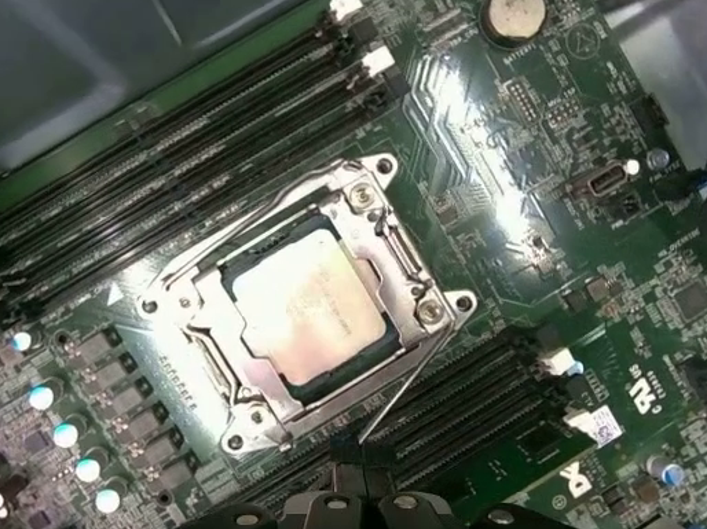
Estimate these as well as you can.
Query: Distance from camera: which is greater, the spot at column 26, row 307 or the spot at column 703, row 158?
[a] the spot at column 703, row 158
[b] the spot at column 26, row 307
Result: [a]
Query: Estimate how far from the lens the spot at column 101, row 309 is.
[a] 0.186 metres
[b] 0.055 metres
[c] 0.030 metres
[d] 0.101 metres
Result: [a]
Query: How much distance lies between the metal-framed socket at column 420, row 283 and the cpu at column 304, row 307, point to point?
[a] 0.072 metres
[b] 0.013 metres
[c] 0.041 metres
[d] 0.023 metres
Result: [c]
